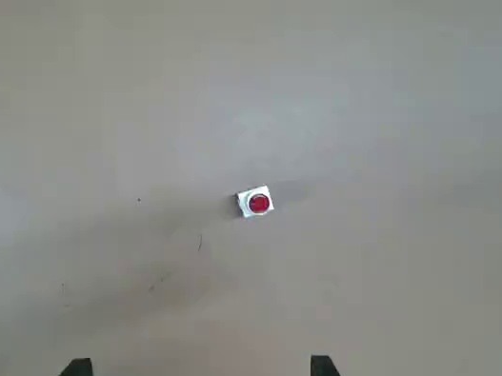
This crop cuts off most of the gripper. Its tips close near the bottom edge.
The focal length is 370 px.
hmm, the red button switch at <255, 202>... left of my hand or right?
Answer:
right
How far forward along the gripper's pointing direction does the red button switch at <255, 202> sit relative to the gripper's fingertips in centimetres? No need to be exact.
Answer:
29
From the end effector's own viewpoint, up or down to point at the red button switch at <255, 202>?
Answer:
up
